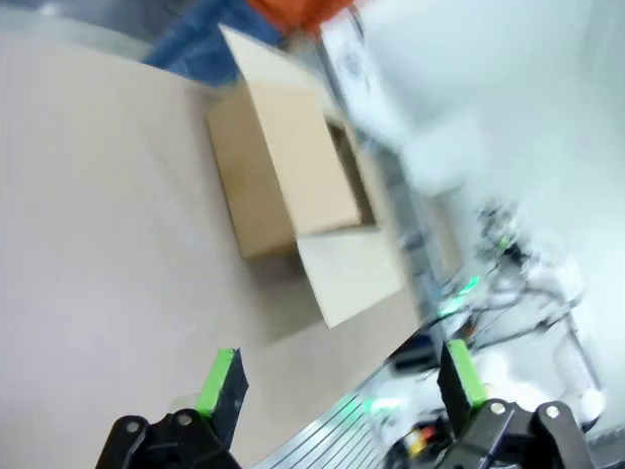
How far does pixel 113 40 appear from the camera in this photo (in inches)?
50.90

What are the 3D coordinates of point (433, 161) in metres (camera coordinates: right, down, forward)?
(0.755, -0.459, 2.194)

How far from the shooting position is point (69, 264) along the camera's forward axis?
312mm

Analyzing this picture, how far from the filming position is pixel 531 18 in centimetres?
183.5

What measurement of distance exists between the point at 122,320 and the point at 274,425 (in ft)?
0.877

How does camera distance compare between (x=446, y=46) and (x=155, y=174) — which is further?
(x=446, y=46)

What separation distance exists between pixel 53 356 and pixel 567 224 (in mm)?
3408

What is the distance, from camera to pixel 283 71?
0.653 meters

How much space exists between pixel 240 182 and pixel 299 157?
0.094 m

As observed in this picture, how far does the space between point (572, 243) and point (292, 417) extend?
3115 millimetres

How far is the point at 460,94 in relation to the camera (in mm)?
2670

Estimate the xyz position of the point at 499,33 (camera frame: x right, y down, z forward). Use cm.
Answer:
(124.5, -134.3, 197.3)

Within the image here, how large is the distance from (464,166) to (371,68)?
0.865 m

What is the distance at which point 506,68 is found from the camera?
2.400 m

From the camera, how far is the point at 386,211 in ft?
3.877

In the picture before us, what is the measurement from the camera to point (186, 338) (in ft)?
1.342

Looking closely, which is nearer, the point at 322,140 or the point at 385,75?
the point at 322,140

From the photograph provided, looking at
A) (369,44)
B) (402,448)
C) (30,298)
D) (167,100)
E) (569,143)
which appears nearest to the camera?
(30,298)

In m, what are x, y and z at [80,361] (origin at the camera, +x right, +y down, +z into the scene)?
(-0.223, 0.121, 0.289)

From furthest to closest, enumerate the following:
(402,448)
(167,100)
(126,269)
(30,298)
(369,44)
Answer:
(369,44), (402,448), (167,100), (126,269), (30,298)

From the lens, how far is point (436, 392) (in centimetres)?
90.7

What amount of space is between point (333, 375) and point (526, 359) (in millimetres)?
3036

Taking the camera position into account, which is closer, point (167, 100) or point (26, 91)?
point (26, 91)
